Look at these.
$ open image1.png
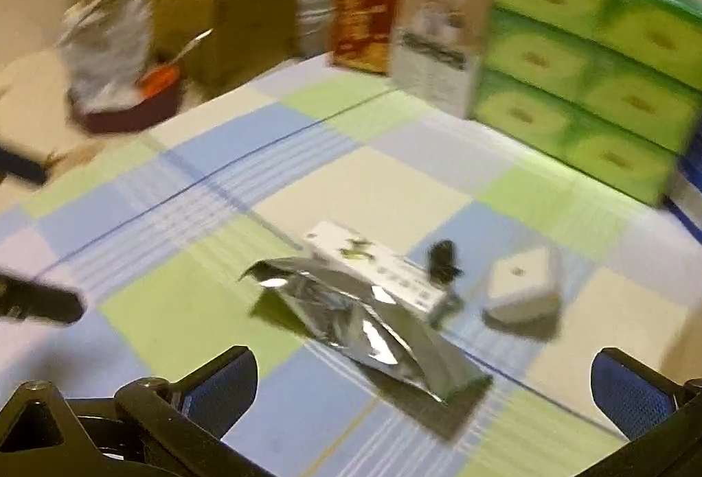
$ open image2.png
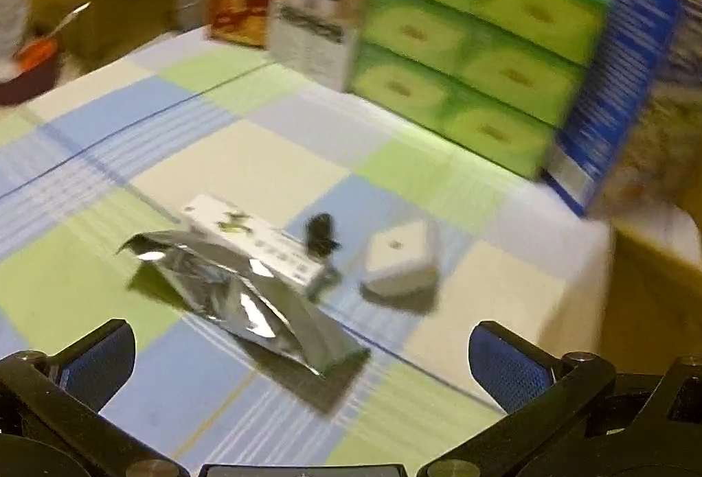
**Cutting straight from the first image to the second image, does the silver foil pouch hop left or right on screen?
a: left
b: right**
a

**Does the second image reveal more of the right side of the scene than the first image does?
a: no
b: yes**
b

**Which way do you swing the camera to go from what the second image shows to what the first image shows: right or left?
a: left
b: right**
a

